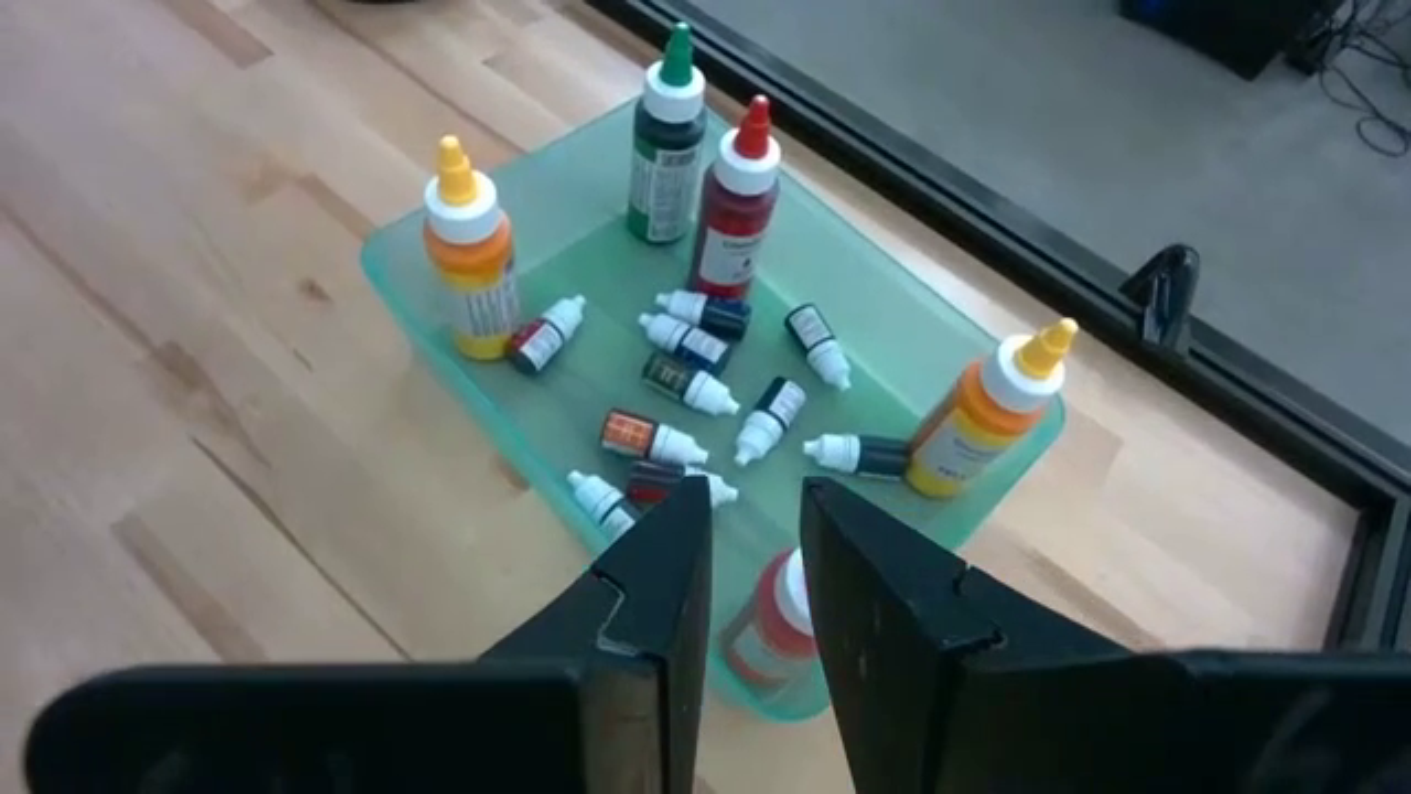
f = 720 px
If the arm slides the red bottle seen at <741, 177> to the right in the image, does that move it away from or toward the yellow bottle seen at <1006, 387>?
Toward
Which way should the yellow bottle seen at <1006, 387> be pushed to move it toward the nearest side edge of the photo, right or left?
Right
